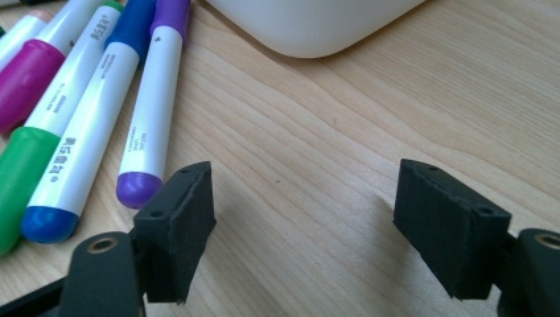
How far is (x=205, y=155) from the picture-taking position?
12.0cm

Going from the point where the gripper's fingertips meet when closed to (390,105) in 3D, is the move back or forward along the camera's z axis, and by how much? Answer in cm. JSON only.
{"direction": "forward", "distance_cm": 2.0}

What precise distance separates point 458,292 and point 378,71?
0.358ft

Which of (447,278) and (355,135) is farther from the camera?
(355,135)

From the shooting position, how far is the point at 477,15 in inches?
6.58

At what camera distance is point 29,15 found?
147mm

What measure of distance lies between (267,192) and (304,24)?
0.080 meters

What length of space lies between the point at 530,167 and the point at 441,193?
0.079 metres

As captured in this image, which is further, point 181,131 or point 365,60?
point 365,60

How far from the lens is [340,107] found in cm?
13.2

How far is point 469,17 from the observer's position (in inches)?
6.55

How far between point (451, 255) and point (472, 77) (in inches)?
4.47

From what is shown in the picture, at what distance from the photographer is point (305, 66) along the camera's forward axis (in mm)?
147

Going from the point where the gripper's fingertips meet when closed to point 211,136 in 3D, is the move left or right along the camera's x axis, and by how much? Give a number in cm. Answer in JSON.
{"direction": "left", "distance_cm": 3.8}

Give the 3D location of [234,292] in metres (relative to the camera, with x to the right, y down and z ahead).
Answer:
(-0.015, 0.044, 0.093)

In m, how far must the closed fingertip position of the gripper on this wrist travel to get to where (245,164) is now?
0.024

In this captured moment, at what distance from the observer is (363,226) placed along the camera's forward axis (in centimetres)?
10.4

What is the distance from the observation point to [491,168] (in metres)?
0.115

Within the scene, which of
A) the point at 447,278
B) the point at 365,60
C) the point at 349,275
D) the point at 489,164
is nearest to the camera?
the point at 447,278

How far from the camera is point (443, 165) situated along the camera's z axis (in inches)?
4.57

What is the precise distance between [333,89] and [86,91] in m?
0.109

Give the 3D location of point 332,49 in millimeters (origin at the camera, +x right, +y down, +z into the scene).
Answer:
(26, -54, 143)

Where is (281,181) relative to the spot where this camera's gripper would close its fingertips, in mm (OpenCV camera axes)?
(-8, 3, 1)

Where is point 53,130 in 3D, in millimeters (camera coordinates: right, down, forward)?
(-89, -11, 113)

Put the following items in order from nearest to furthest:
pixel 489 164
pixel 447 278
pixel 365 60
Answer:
pixel 447 278, pixel 489 164, pixel 365 60

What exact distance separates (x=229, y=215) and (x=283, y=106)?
0.057 meters

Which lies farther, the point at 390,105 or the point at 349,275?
the point at 390,105
